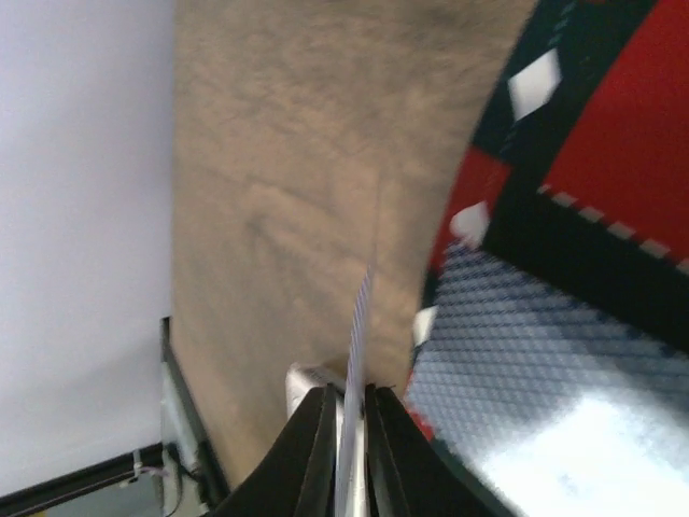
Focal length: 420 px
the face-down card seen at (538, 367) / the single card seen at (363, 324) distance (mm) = 87
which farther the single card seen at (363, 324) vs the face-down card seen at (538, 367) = single card
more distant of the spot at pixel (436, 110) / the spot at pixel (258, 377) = spot at pixel (258, 377)
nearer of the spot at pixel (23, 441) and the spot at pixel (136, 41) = spot at pixel (136, 41)
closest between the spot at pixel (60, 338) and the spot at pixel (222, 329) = spot at pixel (222, 329)
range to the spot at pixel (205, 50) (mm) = 317
